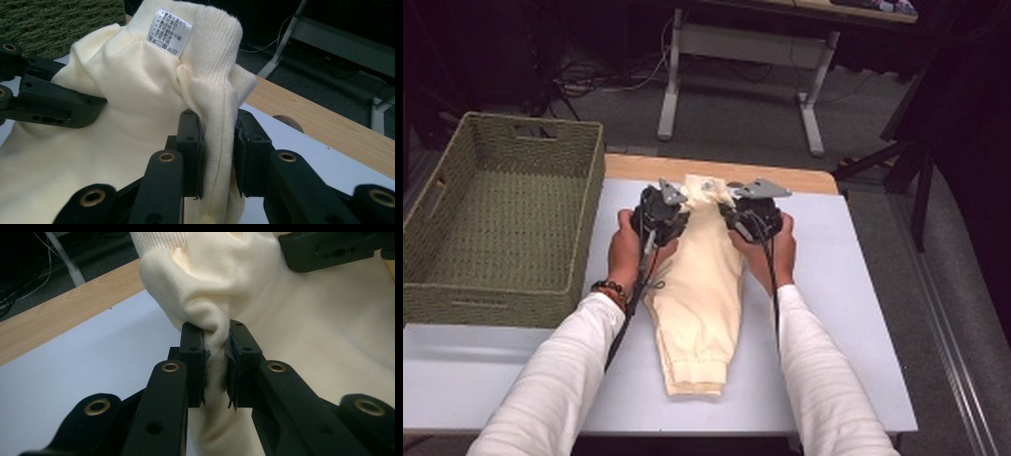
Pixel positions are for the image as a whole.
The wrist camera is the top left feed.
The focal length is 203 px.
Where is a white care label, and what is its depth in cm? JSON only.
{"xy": [171, 31], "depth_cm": 8.8}
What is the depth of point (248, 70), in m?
1.477
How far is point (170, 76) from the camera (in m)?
0.086
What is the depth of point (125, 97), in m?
0.090
